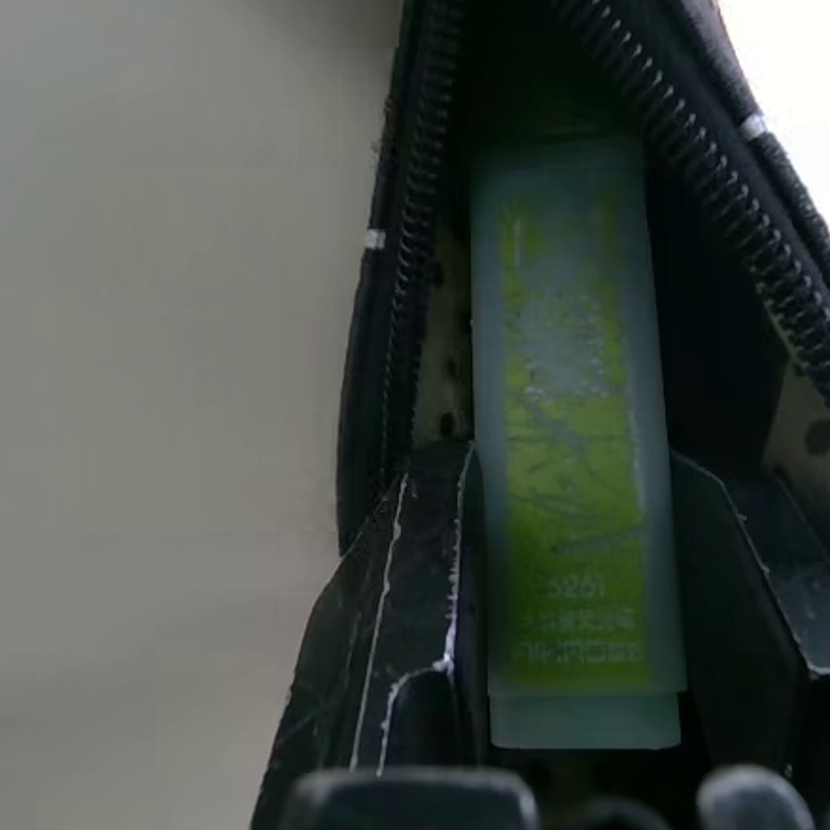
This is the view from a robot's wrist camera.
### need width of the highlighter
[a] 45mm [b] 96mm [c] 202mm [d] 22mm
[d]

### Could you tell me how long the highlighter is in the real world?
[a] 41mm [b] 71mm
[b]

